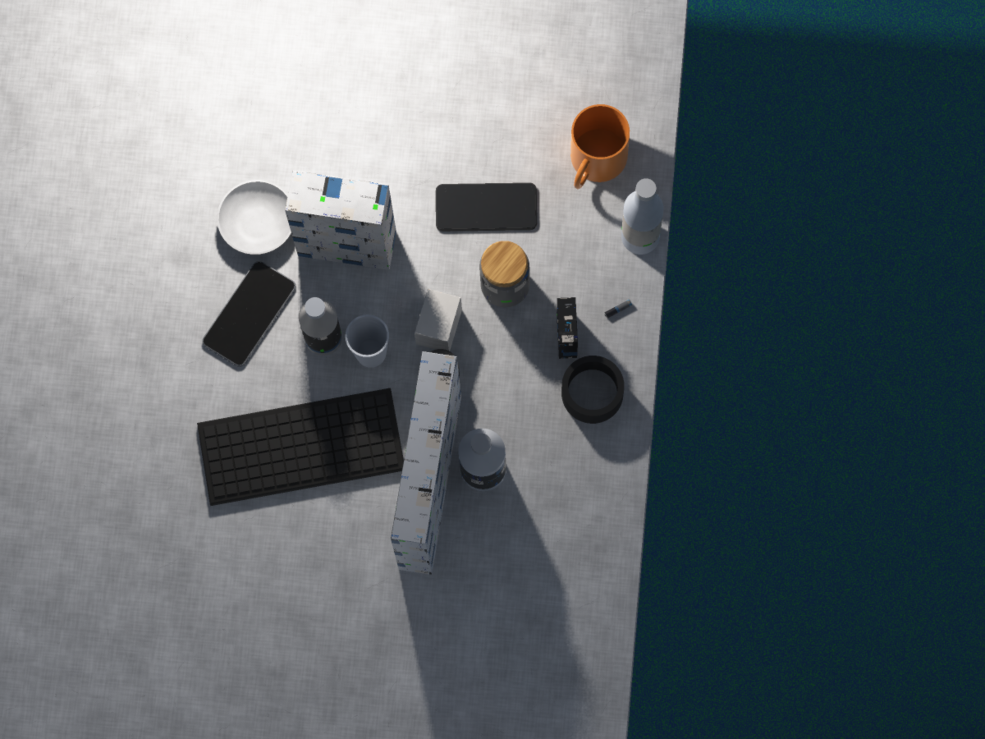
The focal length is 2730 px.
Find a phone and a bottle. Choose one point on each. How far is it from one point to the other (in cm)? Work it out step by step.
Phone: pixel (249, 314), depth: about 422.3 cm
Bottle: pixel (642, 218), depth: about 409.7 cm
Gap across the image: about 61.7 cm
Depth gap = 422.3 - 409.7 = 12.6 cm
Distance = sqrt(gap across the image^2 + depth gap^2) = sqrt(61.7^2 + 12.6^2) = 63.0 cm
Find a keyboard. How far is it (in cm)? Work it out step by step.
Location: (300, 447)
Opposite edges: (203, 464), (397, 429)
Apparent span = sqrt((397 - 203)^2 + (464 - 429)^2) = 197 px
Real span: about 29.9 cm
Distance from the camera = focal length * real span / apparent span = 2730 * 29.9 / 197 = 414.4 cm
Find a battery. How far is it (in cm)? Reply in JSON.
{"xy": [618, 309], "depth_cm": 421.3}
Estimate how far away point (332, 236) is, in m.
4.122
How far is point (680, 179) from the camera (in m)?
4.962
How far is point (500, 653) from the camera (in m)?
4.088
